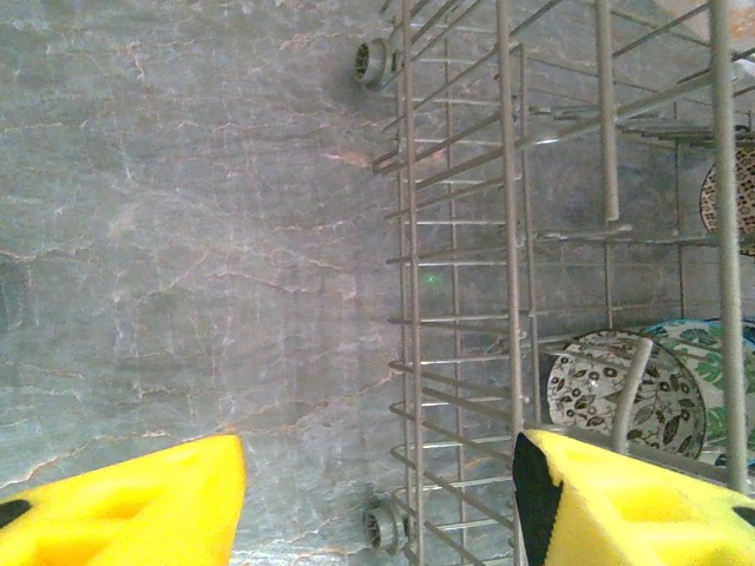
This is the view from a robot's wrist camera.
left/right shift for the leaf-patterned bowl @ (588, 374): 0.18 m right.
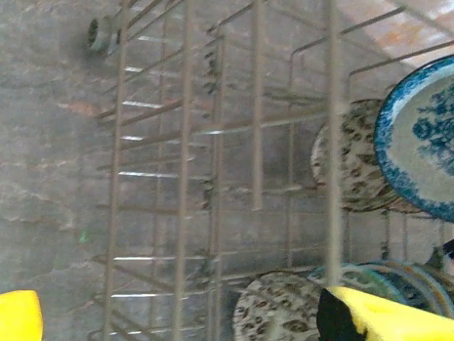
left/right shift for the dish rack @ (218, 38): 0.04 m right.
